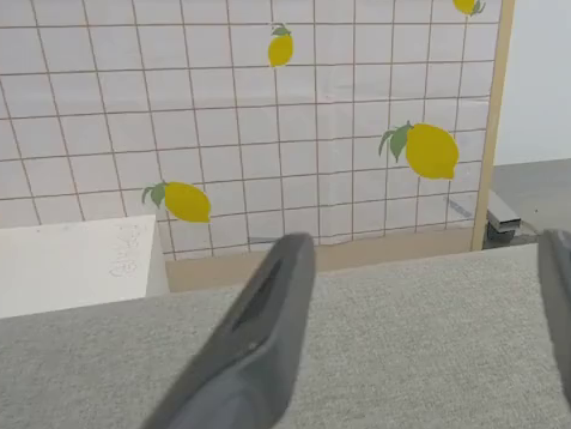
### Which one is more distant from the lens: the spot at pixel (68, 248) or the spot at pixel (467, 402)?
the spot at pixel (68, 248)

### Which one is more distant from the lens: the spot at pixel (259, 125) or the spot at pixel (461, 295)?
the spot at pixel (259, 125)

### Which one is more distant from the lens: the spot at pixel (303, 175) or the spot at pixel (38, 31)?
the spot at pixel (303, 175)

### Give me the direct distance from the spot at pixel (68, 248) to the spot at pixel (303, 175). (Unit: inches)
approximately 11.8 inches

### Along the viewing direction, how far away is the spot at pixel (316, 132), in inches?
approximately 31.1 inches

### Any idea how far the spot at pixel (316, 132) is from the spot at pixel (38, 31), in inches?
approximately 13.1 inches

